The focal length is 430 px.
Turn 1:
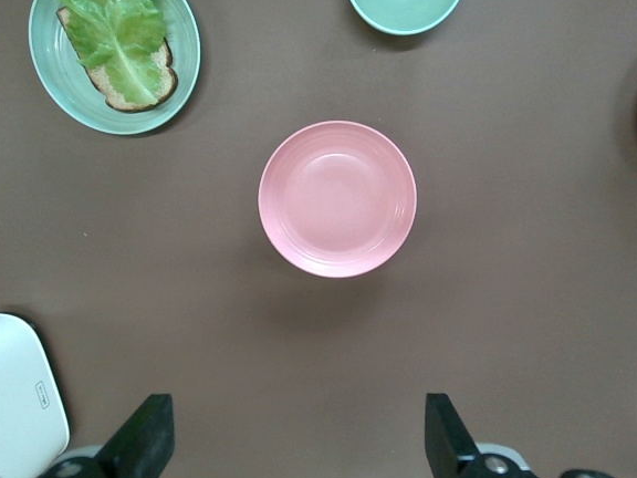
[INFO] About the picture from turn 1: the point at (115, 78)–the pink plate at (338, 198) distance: 30cm
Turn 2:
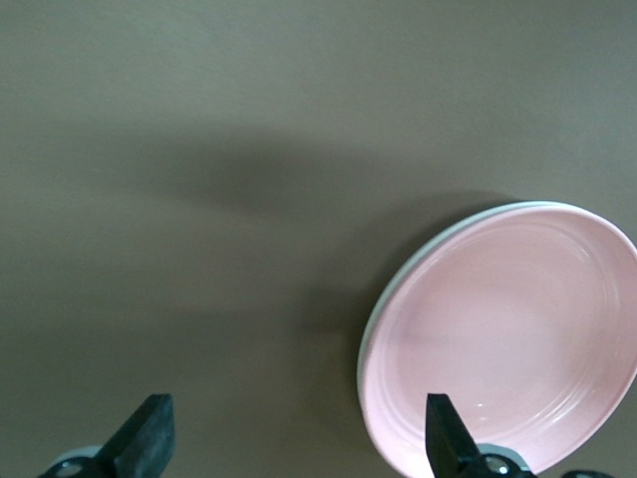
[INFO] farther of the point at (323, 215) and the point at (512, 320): the point at (512, 320)
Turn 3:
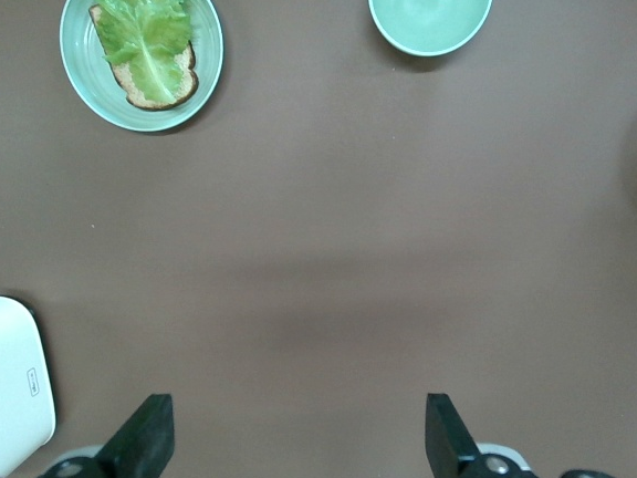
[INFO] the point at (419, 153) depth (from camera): 54cm
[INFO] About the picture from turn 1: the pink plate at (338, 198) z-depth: 56cm
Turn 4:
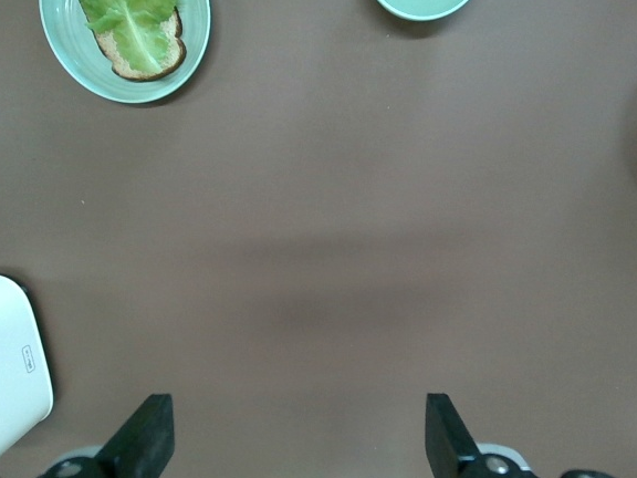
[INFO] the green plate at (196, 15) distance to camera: 51cm
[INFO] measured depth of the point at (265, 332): 60cm
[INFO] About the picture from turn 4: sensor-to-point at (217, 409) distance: 63cm
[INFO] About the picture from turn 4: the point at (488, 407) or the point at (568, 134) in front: the point at (568, 134)
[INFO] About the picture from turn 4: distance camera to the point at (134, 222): 58cm
